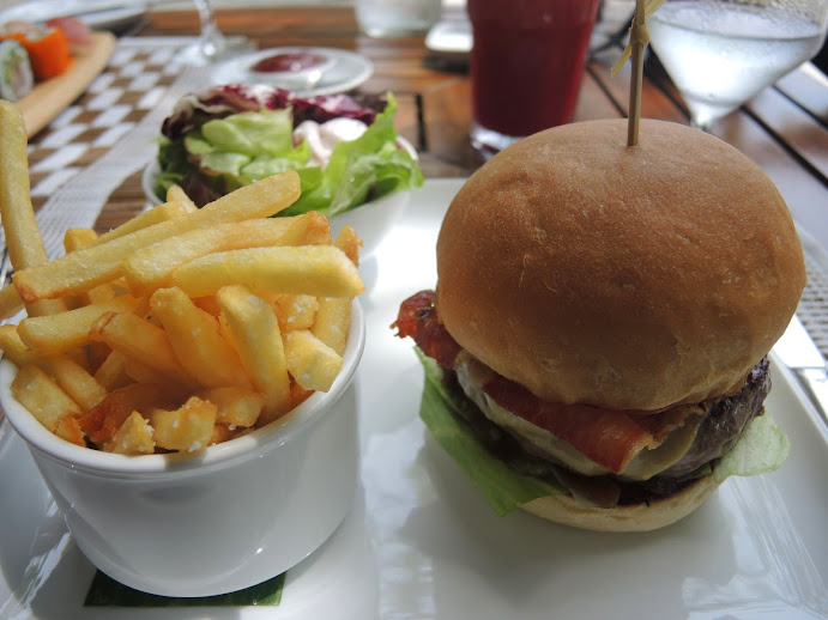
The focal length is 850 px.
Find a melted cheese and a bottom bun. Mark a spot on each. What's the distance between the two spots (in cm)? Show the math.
Melted cheese: pixel (563, 448), depth: about 25.2 cm
Bottom bun: pixel (626, 514), depth: about 24.9 cm
Gap across the image: about 2.6 cm
Depth gap = 25.2 - 24.9 = 0.3 cm
Distance = sqrt(gap across the image^2 + depth gap^2) = sqrt(2.6^2 + 0.3^2) = 2.6 cm
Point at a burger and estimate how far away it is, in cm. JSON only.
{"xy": [608, 324], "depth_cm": 22.5}
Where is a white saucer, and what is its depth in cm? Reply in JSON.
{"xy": [326, 84], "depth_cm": 53.0}
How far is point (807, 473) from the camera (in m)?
0.263
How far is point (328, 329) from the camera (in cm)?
22.7
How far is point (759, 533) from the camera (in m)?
0.253
